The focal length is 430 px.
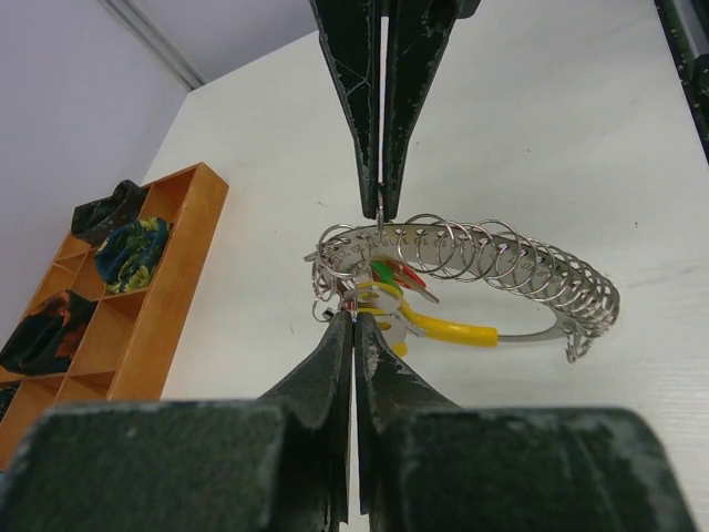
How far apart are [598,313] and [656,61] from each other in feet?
0.826

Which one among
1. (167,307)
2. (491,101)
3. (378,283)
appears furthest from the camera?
(167,307)

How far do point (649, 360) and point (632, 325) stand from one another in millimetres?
22

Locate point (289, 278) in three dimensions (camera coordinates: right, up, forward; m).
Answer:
(-0.067, -0.013, 0.405)

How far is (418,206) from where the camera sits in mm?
371

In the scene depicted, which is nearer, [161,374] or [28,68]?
[161,374]

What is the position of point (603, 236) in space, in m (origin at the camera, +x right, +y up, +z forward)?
(0.157, 0.018, 0.278)

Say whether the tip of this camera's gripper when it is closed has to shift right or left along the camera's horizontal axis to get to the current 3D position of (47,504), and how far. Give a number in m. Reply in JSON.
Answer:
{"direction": "left", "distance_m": 0.019}

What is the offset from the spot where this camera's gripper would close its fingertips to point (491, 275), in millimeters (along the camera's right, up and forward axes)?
(51, 15, 14)

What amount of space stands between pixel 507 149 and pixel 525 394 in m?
0.201

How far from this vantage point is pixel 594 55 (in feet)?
1.184

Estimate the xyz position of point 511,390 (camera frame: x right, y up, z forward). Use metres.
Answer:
(0.090, -0.075, 0.258)

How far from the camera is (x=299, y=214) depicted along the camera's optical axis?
0.448 meters

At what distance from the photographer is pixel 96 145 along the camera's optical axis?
2.185 feet

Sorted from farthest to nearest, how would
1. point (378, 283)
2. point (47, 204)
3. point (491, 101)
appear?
1. point (47, 204)
2. point (491, 101)
3. point (378, 283)

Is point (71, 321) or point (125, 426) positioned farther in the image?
point (71, 321)

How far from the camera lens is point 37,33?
0.611 m

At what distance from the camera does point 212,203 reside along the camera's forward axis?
20.31 inches

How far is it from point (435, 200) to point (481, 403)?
0.173 m

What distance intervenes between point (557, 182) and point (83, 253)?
1.815 feet

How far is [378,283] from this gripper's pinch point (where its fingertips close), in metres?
0.017

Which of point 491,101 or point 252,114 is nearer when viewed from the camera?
point 491,101

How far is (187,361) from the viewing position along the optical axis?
417 mm

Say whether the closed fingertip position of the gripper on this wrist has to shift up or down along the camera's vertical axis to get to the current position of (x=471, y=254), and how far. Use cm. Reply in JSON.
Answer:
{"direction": "up", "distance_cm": 2.3}

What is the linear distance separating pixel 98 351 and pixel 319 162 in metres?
0.308

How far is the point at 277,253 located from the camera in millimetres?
434

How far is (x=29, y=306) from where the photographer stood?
54.8 centimetres
